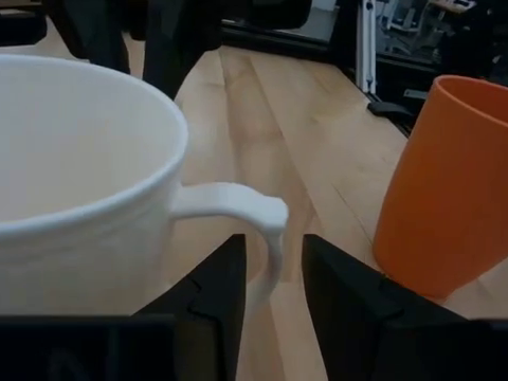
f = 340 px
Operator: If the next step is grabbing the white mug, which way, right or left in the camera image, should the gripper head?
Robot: Left
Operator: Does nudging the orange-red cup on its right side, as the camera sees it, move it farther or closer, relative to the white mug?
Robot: Closer
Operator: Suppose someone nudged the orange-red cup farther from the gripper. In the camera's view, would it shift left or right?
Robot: Right
